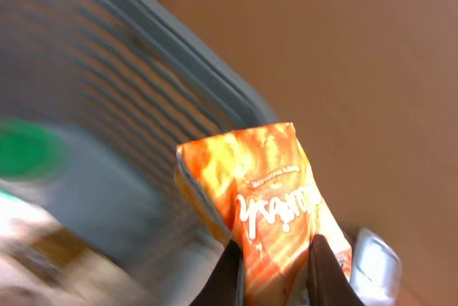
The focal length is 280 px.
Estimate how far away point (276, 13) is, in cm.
48.3
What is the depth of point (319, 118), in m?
0.559
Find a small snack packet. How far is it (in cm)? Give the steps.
Pixel: (244, 177)
Edges: (214, 236), (316, 187)
Apparent size = √((316 − 214)² + (236 − 187)²) = 113 px
True size ≈ 3.9 cm
Depth = focal length × true size ÷ apparent size = 280 × 3.9 ÷ 113 = 9.7 cm
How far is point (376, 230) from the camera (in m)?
0.660
